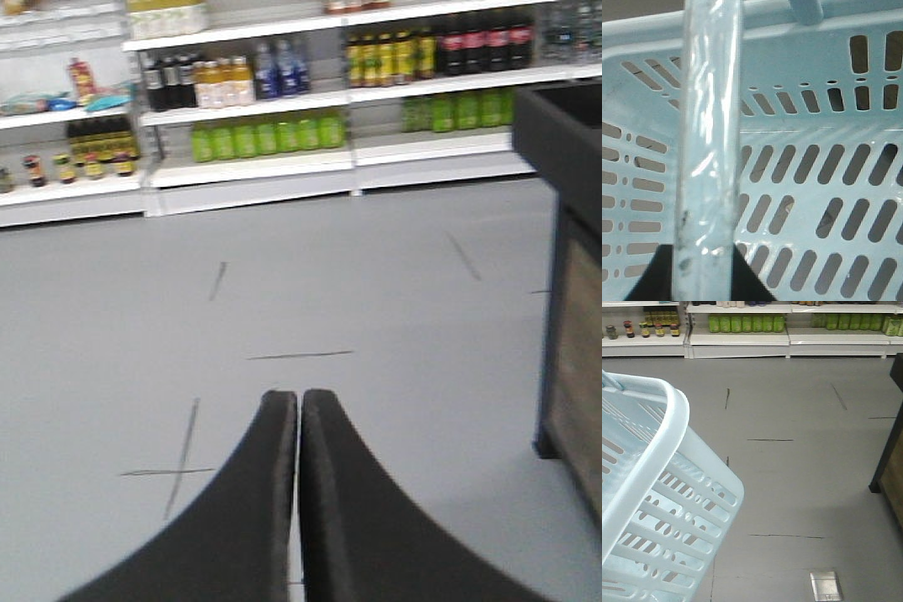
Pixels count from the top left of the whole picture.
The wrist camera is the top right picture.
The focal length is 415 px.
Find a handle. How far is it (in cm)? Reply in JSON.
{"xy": [708, 135], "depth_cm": 9.2}
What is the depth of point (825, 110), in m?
0.31
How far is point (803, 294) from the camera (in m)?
0.31
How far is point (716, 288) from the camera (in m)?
0.09
